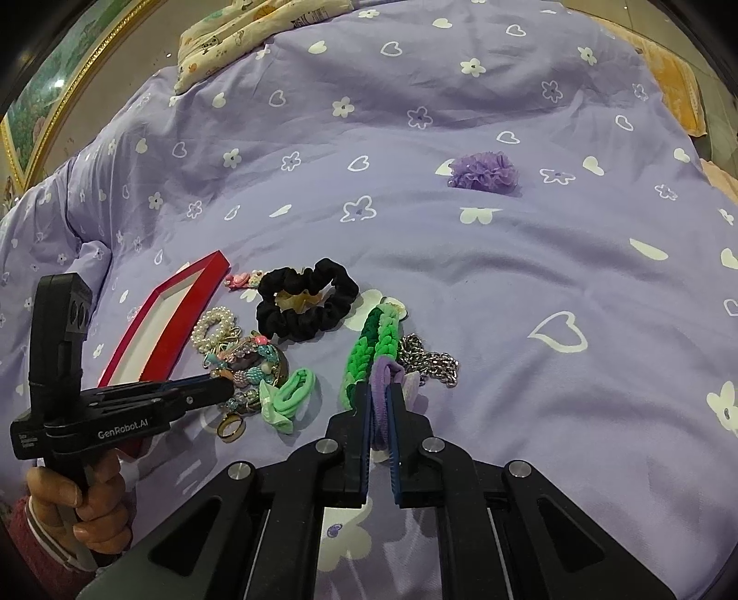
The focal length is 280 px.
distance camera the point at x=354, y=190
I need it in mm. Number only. 352
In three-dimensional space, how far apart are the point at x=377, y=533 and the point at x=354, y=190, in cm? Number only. 36.7
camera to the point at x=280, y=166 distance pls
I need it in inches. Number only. 18.1
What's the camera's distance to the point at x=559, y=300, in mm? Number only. 160
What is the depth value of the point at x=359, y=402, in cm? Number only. 10.5
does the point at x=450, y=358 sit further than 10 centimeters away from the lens yes
